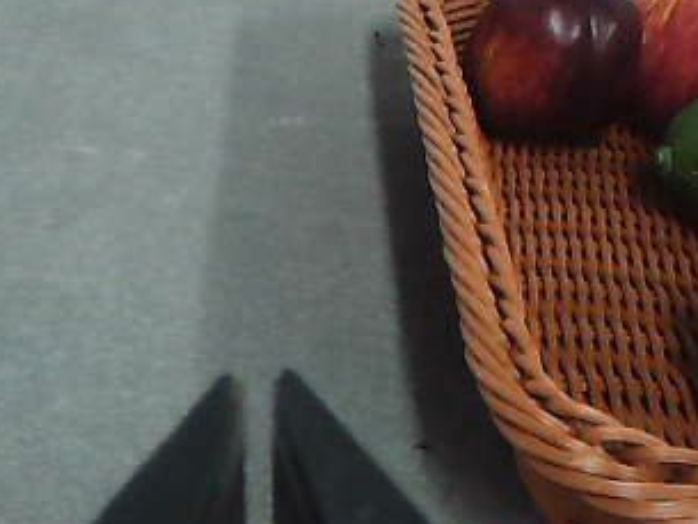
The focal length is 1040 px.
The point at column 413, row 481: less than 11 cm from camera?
No
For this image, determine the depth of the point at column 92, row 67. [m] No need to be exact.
0.41 m
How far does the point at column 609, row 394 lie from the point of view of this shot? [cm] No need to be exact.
30 cm
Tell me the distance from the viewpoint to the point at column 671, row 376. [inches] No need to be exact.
12 in
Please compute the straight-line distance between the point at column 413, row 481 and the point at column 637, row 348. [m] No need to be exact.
0.09 m
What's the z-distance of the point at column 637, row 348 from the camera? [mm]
319 mm
